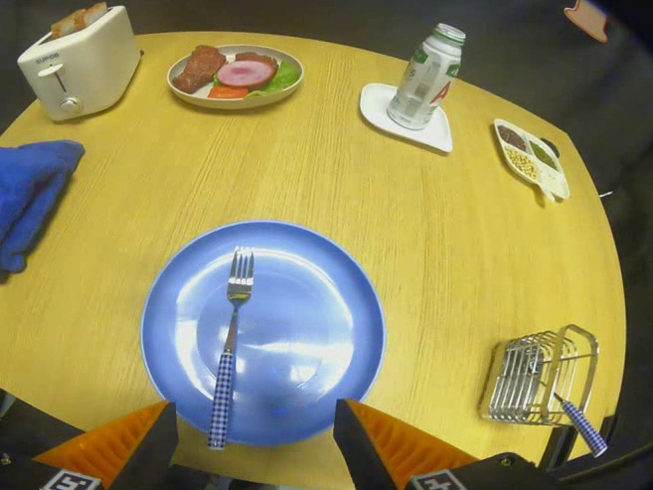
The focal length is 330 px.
The plate located at (334, 329) and the surface at (362, 163): which is further from the camera? Reply in plain English. Answer: Of the plate located at (334, 329) and the surface at (362, 163), the one farther from the camera is the surface at (362, 163).
Do you think the surface at (477, 192) or the surface at (189, 368) is closer to the camera? Reply in plain English. Answer: Depth-wise, of the surface at (477, 192) and the surface at (189, 368), the nearer is the surface at (189, 368).
Estimate the camera's range to the surface at (435, 121). Reply in plain English. Answer: From the lens, the surface at (435, 121) is about 8.2 inches away.
